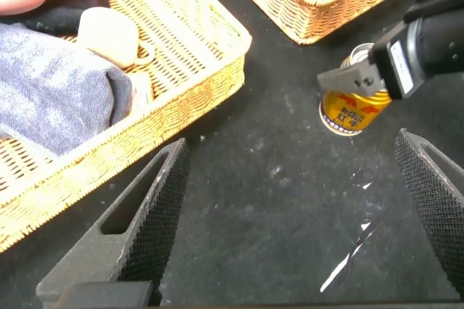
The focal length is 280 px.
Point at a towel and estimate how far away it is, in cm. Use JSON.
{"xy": [65, 89], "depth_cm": 23.3}
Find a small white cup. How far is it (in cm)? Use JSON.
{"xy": [107, 29], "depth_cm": 28.4}
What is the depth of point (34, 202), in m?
0.225
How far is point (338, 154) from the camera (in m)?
0.331
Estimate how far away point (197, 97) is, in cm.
29.0
